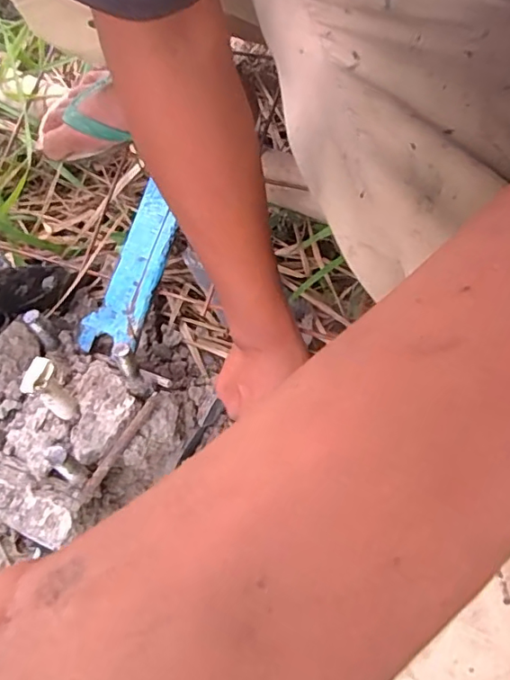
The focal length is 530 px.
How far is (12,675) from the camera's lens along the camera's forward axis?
0.265 feet

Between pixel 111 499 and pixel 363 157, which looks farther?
pixel 111 499

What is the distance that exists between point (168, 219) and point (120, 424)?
0.21 meters

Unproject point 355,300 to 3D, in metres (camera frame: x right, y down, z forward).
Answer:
(0.118, -0.046, 0.599)

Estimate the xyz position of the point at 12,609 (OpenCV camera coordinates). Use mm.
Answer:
(-40, 45, 93)

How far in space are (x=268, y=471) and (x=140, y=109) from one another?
0.29 meters

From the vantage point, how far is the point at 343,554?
0.09m

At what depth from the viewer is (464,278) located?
128 millimetres

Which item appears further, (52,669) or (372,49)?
(372,49)

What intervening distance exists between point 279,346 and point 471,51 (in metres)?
0.26

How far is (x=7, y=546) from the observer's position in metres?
0.54

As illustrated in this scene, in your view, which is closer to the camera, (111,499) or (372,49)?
(372,49)

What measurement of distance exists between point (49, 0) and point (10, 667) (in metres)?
0.52

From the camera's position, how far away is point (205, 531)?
9.2 centimetres

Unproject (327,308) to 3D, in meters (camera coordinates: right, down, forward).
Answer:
(0.089, -0.039, 0.624)

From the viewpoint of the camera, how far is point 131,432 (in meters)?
0.50

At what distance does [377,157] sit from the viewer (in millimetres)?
286

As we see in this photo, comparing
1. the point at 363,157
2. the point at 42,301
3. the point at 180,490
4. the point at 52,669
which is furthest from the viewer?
the point at 42,301

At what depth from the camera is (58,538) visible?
0.45m

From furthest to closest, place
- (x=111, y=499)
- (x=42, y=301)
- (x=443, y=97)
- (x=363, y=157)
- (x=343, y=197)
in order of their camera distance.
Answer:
1. (x=42, y=301)
2. (x=111, y=499)
3. (x=343, y=197)
4. (x=363, y=157)
5. (x=443, y=97)

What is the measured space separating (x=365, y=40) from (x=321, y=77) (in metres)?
0.04

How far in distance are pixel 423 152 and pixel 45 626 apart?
0.25 m

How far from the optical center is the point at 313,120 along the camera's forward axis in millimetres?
359
